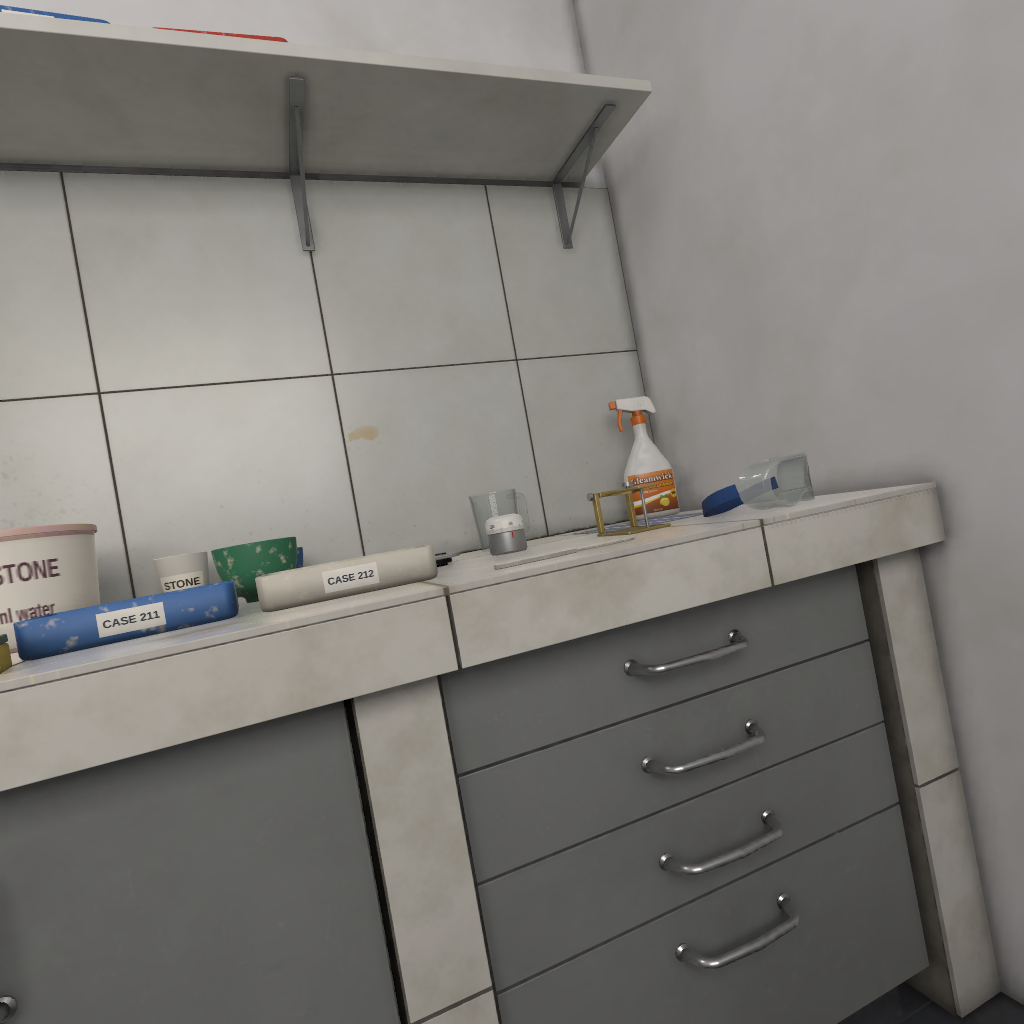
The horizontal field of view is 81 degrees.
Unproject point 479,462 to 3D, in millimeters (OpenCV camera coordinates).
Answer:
(-70, -106, 1294)

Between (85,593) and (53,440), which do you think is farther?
(53,440)

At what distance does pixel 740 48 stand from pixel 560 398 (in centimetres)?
69.4

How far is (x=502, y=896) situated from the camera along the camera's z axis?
2.174 feet

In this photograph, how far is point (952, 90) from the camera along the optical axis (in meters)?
0.75

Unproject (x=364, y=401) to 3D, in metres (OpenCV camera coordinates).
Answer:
(-0.299, -0.224, 1.219)

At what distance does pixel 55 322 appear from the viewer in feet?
3.43

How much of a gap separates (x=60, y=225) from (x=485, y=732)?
113.9 centimetres

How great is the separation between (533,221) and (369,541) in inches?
32.18

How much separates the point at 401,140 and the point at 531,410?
0.58 metres

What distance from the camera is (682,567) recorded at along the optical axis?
690 mm

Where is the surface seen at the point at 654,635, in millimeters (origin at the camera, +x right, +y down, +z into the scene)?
(178, 154, 752)

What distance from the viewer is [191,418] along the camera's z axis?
1109 millimetres

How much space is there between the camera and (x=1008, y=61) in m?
0.69

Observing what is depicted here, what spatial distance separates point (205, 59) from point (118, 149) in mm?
279

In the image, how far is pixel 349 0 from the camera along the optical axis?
4.189 ft

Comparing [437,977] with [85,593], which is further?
[85,593]

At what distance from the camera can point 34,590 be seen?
2.464 feet

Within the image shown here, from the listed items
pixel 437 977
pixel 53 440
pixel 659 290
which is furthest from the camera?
pixel 659 290

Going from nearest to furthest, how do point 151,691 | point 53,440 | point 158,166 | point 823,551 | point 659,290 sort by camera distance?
point 151,691 < point 823,551 < point 53,440 < point 158,166 < point 659,290

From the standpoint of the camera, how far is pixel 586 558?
2.128ft

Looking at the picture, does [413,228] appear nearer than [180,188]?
No

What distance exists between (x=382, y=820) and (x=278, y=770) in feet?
0.37
